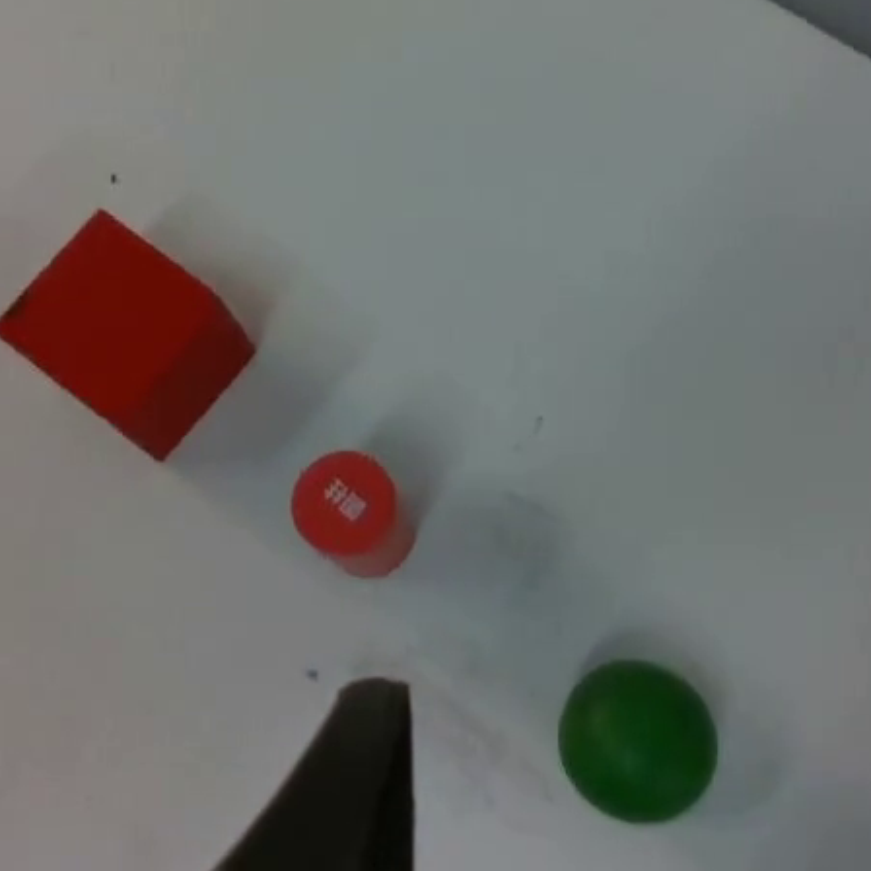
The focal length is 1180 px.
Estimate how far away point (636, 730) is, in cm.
31.9
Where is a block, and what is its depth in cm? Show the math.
Pixel: (111, 321)
Endpoints: (47, 268), (213, 399)
Apparent size = √((213 − 47)² + (399 − 268)²) = 211 px
True size ≈ 6.4 cm
Depth = focal length × true size ÷ apparent size = 1180 × 6.4 ÷ 211 = 35.8 cm
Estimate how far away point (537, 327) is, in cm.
39.2
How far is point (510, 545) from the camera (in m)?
0.373
